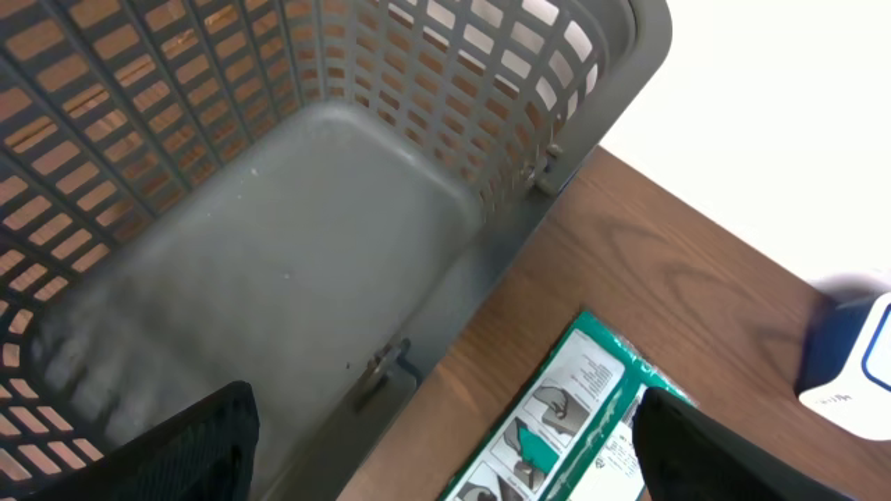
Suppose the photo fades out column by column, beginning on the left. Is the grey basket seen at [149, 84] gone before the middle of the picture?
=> yes
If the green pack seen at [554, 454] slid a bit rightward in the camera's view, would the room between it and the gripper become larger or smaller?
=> larger
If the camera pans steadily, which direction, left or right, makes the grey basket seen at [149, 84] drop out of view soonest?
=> right
